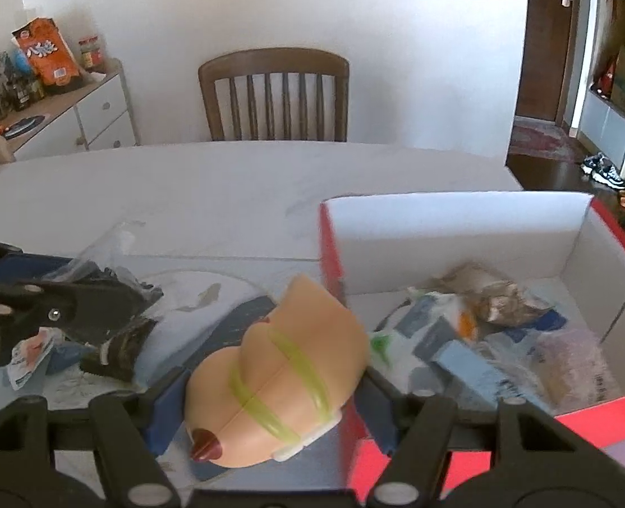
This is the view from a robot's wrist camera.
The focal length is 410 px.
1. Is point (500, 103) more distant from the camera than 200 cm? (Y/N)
N
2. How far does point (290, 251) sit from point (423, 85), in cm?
95.5 cm
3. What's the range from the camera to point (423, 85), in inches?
45.9 in
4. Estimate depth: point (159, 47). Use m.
1.045 m
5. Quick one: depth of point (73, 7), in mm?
892 mm
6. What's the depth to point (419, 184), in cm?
57.3 cm
